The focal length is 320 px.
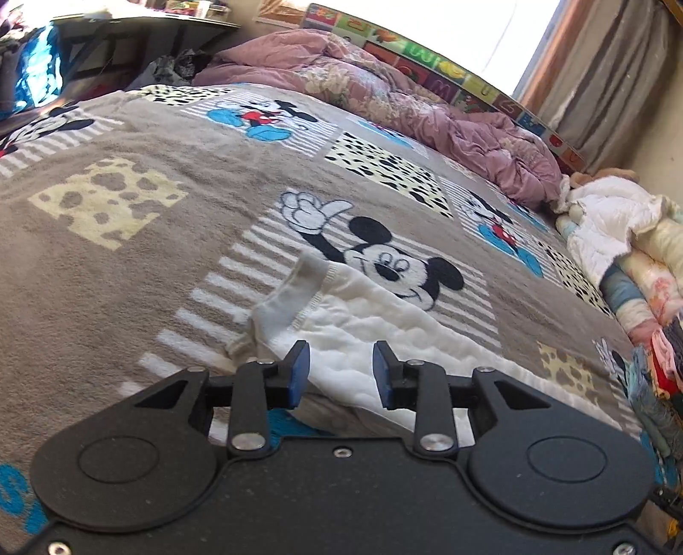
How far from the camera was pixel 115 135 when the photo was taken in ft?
1.107

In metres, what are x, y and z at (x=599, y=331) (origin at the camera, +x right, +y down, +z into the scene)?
(0.565, 0.125, 0.522)

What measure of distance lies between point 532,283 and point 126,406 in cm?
60.6

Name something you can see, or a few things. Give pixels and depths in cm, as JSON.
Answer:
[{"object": "white quilted garment", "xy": [384, 328], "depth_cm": 23.4}, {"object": "grey cuff", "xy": [290, 294], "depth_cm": 22.5}, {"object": "cartoon-mouse blanket", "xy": [128, 264], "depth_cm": 20.4}]

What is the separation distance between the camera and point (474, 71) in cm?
125.5

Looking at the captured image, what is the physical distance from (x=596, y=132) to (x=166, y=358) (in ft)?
6.732

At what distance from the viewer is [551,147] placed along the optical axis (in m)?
1.368

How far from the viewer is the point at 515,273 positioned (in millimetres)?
511

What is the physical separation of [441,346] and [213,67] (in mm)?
1457

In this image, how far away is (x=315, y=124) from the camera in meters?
0.731

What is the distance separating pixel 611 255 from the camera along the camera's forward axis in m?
0.740

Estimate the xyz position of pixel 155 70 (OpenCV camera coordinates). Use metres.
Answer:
(-0.889, -0.969, 1.075)

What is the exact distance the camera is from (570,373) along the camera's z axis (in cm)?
34.9

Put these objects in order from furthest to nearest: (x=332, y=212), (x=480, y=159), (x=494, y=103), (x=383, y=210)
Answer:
(x=494, y=103) → (x=480, y=159) → (x=383, y=210) → (x=332, y=212)

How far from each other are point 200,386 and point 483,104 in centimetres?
171.4

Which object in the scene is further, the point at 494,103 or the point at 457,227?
the point at 494,103

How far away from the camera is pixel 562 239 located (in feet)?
3.517

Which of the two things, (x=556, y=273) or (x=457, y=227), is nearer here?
(x=457, y=227)
